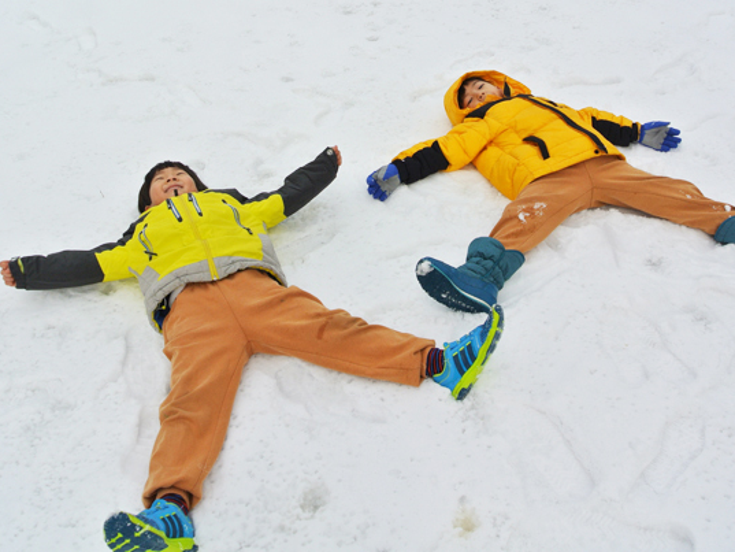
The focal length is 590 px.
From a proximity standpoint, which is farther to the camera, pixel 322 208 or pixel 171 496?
pixel 322 208

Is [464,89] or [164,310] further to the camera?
[464,89]

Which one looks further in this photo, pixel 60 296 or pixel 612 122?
pixel 612 122

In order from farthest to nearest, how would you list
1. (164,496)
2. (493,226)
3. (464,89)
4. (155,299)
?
(464,89), (493,226), (155,299), (164,496)

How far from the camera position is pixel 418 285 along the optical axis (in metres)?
2.61

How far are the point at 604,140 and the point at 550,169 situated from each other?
366mm

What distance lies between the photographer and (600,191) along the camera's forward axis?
2.89 metres

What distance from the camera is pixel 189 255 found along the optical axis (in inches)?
96.0

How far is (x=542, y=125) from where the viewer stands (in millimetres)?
3124

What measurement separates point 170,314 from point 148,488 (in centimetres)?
75

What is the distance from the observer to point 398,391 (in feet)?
7.03

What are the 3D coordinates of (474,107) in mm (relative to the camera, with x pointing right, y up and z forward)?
(628, 991, 3511)

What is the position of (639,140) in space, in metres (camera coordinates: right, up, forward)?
(1.56, 0.78, 3.43)

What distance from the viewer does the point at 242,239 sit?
2549mm

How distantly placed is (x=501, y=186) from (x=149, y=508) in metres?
2.24

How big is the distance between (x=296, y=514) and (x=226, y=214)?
1348 mm

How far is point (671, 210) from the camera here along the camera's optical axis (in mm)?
2794

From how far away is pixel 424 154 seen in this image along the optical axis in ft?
10.4

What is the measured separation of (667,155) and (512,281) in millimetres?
1478

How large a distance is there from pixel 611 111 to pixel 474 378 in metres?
2.46

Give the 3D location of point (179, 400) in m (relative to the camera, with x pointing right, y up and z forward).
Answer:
(-0.64, -0.43, 2.03)

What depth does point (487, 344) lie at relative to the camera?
200 centimetres

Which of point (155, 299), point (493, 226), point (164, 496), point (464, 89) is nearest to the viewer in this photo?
point (164, 496)
